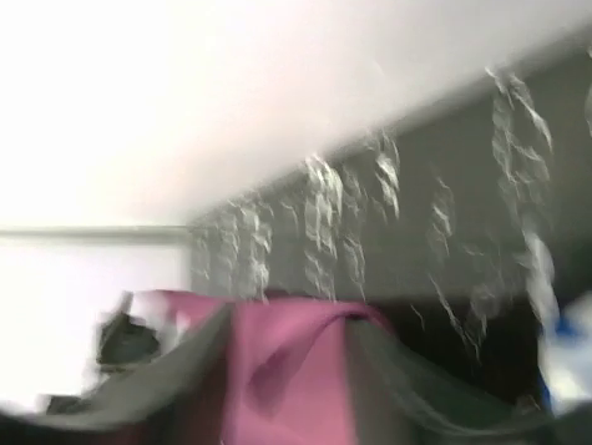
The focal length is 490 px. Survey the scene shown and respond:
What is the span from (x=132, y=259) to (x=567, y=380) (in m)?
0.785

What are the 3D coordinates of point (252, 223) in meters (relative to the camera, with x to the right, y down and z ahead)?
(-0.044, 0.002, 0.492)

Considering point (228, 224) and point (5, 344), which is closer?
point (228, 224)

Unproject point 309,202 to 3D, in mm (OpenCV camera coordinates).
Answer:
(10, -14, 365)

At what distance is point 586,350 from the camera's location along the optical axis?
0.119 metres

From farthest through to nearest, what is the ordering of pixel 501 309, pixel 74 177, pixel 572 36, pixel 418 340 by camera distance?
pixel 74 177
pixel 418 340
pixel 501 309
pixel 572 36

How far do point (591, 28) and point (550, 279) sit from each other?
86mm

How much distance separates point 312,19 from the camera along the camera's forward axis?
16.1 centimetres

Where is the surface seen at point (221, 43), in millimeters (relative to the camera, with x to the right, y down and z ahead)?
(-26, -63, 175)

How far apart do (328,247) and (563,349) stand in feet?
0.705

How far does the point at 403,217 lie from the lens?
256 mm

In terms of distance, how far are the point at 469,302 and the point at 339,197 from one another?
0.434 ft

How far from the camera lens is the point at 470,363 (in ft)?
0.677

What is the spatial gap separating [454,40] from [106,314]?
29.93 inches

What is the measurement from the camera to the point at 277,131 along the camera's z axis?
0.288 meters

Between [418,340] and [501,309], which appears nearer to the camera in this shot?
[501,309]

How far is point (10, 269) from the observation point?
752 mm

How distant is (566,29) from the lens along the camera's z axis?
170mm

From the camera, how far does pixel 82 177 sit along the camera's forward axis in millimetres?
423

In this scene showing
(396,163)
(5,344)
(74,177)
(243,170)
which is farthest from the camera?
(5,344)

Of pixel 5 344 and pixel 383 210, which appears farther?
pixel 5 344

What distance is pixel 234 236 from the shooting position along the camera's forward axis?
0.543 metres
